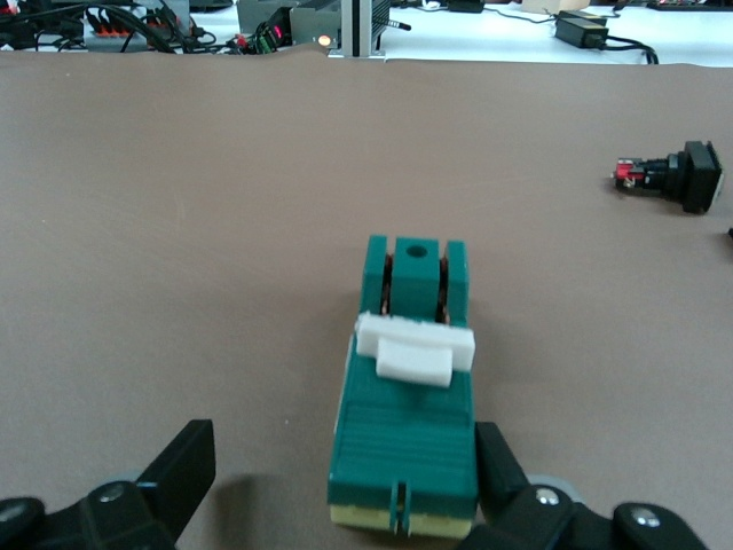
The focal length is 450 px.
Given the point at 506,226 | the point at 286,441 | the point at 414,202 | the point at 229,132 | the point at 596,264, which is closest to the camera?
the point at 286,441

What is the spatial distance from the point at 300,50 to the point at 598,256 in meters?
0.561

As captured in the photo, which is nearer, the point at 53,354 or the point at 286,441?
the point at 286,441

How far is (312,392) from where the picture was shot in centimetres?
18.4

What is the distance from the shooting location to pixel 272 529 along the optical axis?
14.1 centimetres

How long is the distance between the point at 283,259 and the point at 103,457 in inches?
5.16

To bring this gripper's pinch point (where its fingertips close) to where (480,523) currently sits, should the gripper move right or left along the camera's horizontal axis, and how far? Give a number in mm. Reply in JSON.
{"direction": "right", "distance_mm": 46}

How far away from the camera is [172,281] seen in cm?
23.9

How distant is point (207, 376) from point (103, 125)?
34.8 cm

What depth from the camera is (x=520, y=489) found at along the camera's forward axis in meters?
0.113

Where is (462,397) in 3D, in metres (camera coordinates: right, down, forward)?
(0.030, 0.038, 0.145)

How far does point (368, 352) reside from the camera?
14.5 cm

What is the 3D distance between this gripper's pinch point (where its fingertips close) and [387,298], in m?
0.059

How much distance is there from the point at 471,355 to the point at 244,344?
0.110m

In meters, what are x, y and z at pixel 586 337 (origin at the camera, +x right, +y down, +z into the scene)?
(0.103, 0.027, 0.210)

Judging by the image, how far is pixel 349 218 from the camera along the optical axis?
0.292 meters

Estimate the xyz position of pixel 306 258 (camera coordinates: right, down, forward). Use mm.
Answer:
(-37, -12, 257)

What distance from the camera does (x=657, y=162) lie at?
0.314 meters

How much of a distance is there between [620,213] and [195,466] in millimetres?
298

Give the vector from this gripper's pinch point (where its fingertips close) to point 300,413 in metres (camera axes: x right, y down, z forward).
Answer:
(-0.017, -0.010, 0.011)

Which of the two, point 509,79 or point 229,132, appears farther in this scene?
point 509,79

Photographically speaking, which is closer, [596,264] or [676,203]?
[596,264]

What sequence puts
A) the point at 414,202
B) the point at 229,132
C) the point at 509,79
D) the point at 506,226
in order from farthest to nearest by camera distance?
1. the point at 509,79
2. the point at 229,132
3. the point at 414,202
4. the point at 506,226

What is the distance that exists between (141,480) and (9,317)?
15.7cm

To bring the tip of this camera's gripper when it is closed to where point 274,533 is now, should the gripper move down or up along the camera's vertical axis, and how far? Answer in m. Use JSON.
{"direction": "down", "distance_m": 0.019}

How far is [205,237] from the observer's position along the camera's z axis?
272 millimetres

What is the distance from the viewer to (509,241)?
27.3 centimetres
